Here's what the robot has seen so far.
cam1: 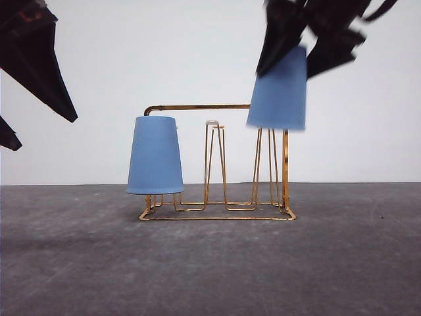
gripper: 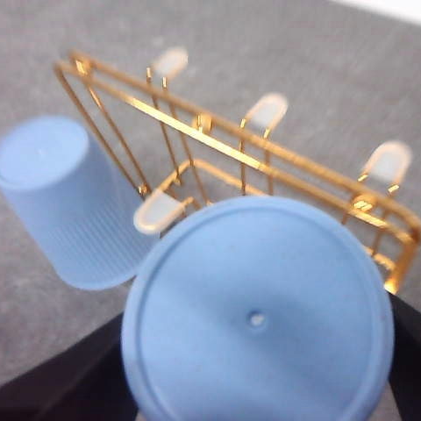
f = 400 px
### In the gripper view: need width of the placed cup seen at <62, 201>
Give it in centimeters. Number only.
6.6

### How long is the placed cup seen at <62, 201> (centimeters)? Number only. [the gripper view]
12.6

